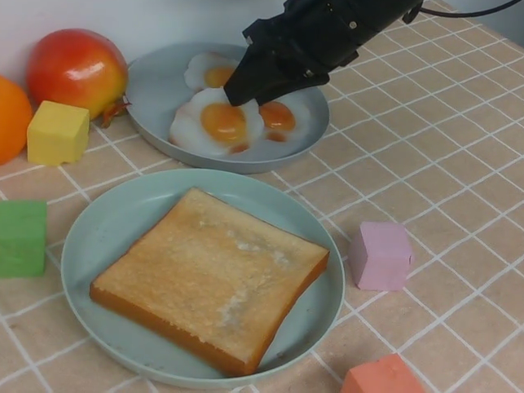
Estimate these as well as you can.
Q1. I need the length of the egg at 216,129. Use millimetres.
A1. Approx. 75 mm

Q2. If you stretched a string from the yellow cube at 57,133 straight to the mint-green plate at 122,214, how long would it be (millimetres)?
A2. Approx. 79 mm

Q3. Depth of the mint-green plate at 122,214 from the viewer (millimetres)?
A3. Approx. 545 mm

Q4. Looking at the picture, what's the actual width of the egg at 216,129 (millimetres)?
A4. Approx. 51 mm

Q5. Need depth of the green cube at 17,224 from the camera. Use millimetres.
A5. Approx. 475 mm

